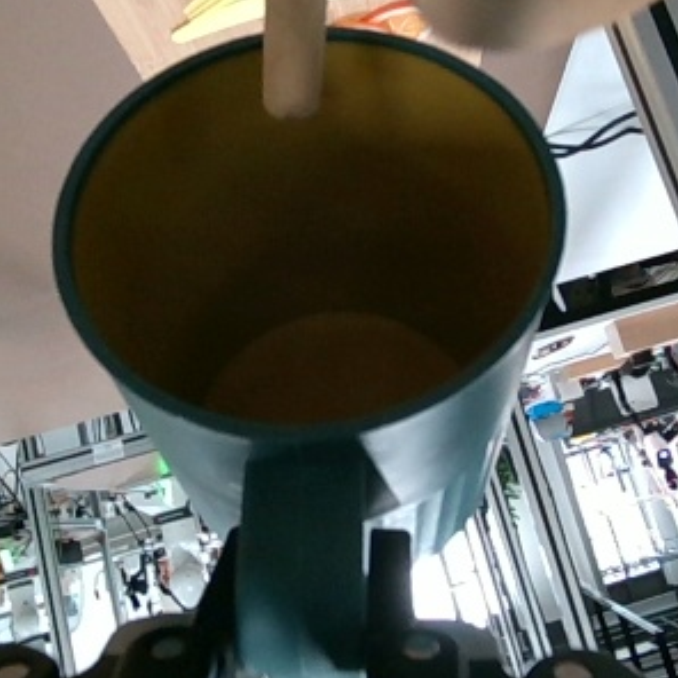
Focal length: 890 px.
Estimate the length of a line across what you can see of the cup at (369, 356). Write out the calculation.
True span: about 10.0 cm
Edge pixels: (217, 48), (456, 530)
Span in pixels = sqrt((456 - 217)^2 + (530 - 48)^2) = 538 px
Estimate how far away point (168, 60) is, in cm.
56.6
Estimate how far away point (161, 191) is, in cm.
17.0
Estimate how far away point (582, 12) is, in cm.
6.3
